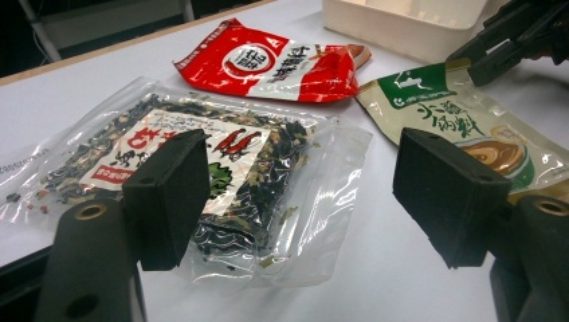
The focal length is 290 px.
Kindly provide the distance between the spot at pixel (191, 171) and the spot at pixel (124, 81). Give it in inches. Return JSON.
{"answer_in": 12.6}
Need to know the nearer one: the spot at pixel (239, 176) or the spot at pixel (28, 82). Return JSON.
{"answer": "spot at pixel (239, 176)"}
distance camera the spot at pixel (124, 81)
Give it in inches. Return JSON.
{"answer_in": 13.7}
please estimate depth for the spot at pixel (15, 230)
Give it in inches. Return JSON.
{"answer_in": 7.8}
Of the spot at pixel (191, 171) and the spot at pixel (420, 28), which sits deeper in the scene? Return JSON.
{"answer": "spot at pixel (420, 28)"}
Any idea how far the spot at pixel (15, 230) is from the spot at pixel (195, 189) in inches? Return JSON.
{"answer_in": 7.4}
